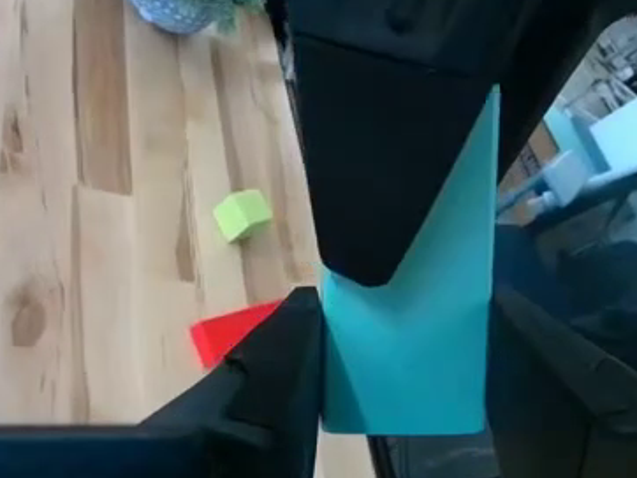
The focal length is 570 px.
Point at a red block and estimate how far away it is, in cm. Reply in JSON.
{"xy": [217, 333], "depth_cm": 39.5}
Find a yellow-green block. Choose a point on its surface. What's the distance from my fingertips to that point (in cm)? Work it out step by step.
Where the fingertips would meet: at (401, 317), depth ~ 11.0 cm
Yellow-green block: at (241, 213), depth ~ 45.1 cm
Forward = object depth - fingertip depth = 45.1 - 11.0 = 34.1 cm
Right of the fingertips ~ -9.4 cm
Down from the fingertips ~ -2.2 cm
Distance = sqrt(forward**2 + right**2 + down**2) = sqrt(34.1**2 + (-9.4)**2 + (-2.2)**2) = 35.4 cm
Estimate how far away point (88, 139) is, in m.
0.418
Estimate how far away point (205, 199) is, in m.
0.466
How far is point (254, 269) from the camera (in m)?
0.464
